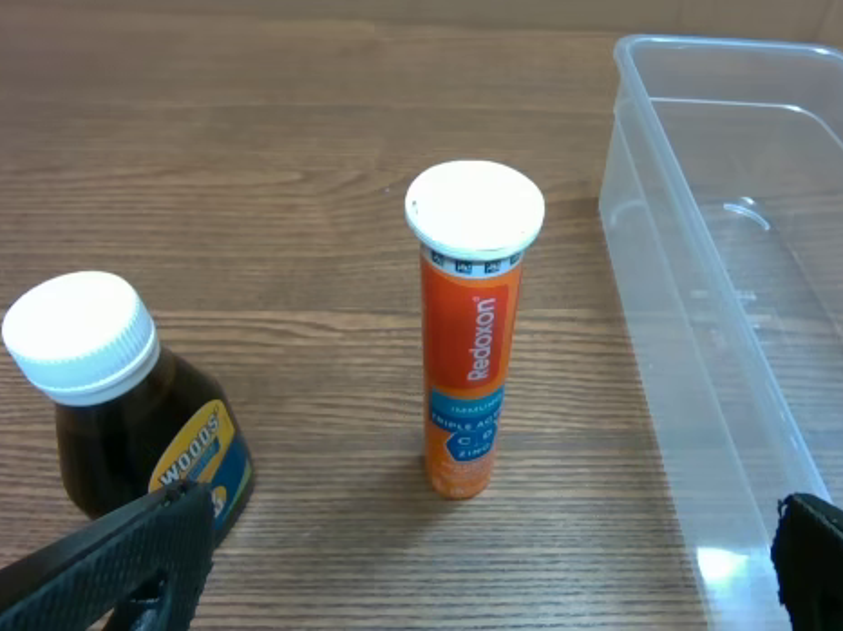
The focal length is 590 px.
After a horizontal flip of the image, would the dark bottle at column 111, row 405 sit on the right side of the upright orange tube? Yes
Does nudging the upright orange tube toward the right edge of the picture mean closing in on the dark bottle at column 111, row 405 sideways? No
